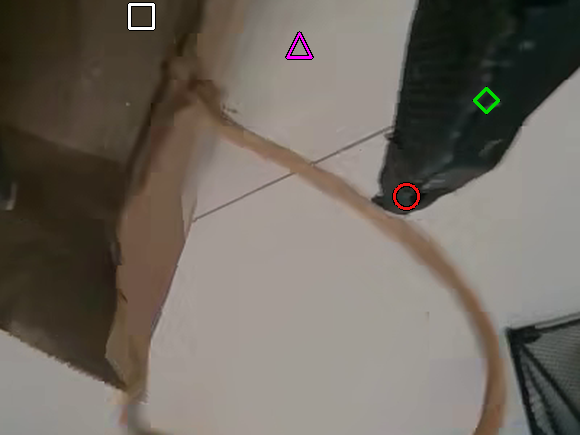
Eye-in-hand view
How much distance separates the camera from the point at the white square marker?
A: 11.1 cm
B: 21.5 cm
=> B
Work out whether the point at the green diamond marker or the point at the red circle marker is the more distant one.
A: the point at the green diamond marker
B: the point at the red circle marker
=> B
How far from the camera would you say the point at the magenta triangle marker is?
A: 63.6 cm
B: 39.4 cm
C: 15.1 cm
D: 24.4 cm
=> D
